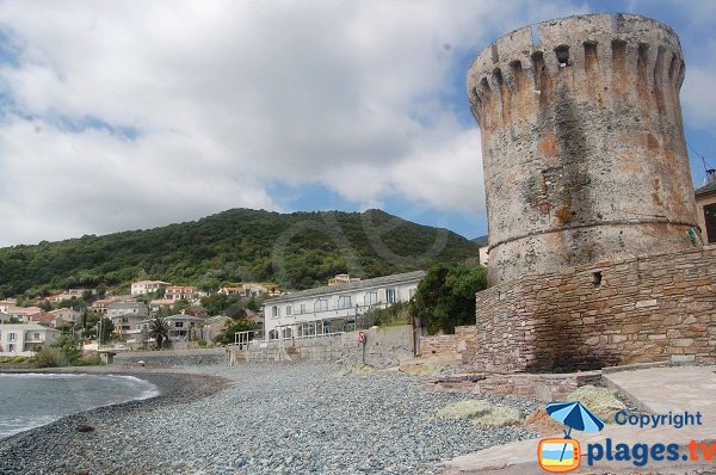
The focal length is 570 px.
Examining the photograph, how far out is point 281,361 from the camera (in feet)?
159

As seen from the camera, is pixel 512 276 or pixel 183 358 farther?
pixel 183 358

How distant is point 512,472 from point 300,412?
9.45 m

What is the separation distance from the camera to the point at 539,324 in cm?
1187

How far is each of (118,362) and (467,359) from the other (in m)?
71.7

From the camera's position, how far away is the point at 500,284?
13.7 metres

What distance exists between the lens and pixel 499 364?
43.8 feet

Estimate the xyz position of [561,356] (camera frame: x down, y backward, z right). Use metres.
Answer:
(2.43, -11.66, 4.16)

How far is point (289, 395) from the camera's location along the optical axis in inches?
766

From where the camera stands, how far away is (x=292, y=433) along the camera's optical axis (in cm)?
1029

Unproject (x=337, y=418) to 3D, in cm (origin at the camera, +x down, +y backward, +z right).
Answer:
(359, -1134, -41)

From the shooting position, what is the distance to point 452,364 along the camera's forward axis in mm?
19938

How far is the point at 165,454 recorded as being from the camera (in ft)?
37.1

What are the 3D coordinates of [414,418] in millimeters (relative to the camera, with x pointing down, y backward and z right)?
(3102, -9789, 973)

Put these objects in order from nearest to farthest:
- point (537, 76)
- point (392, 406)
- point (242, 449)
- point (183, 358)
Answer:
point (242, 449)
point (392, 406)
point (537, 76)
point (183, 358)

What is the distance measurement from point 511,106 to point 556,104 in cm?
113

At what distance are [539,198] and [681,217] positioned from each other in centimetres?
336

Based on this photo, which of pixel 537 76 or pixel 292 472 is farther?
pixel 537 76

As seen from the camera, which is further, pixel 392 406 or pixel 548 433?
pixel 392 406

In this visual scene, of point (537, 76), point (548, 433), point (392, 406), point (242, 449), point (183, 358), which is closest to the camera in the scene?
point (548, 433)

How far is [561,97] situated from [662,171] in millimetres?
2892

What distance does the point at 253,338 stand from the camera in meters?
69.9

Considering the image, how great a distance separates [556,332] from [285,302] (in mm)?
53008
